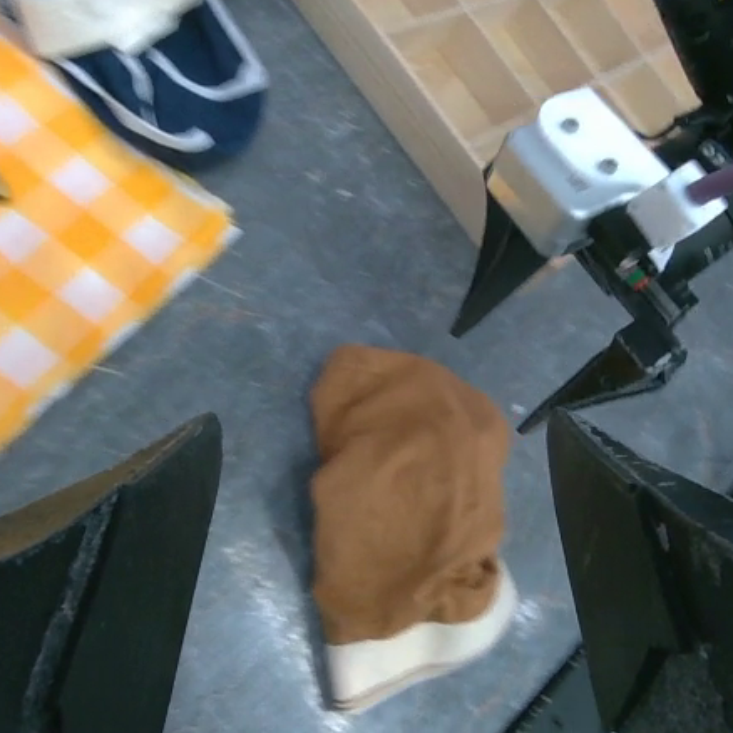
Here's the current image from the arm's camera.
The actual length of the fabric near (410, 440) is close to 18.7 centimeters.
For the fabric near (410, 440), the width is 10.4 centimeters.
The fabric near (410, 440) has a depth from the camera of 36.9 centimeters.
